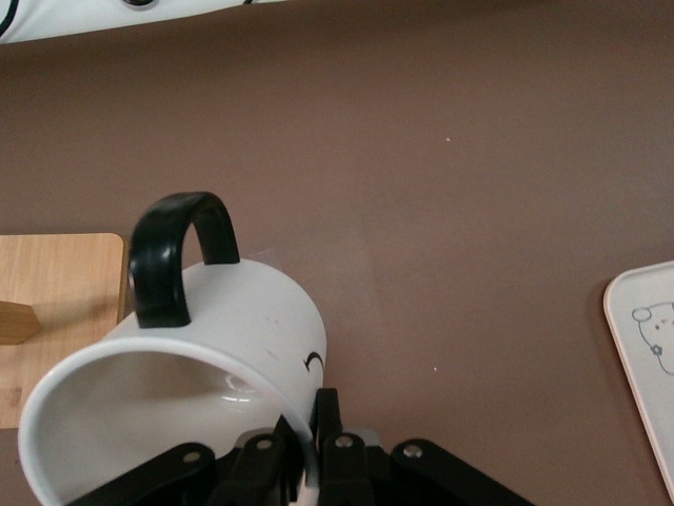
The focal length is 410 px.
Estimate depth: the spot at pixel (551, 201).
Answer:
0.394 meters
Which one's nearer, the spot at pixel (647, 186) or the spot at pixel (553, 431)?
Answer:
the spot at pixel (553, 431)
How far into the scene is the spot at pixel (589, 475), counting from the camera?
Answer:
0.339 meters
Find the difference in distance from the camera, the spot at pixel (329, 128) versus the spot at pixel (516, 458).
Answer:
0.063 meters
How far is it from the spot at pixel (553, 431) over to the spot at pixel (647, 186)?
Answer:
0.258 meters
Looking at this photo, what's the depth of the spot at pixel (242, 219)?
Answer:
0.379 meters
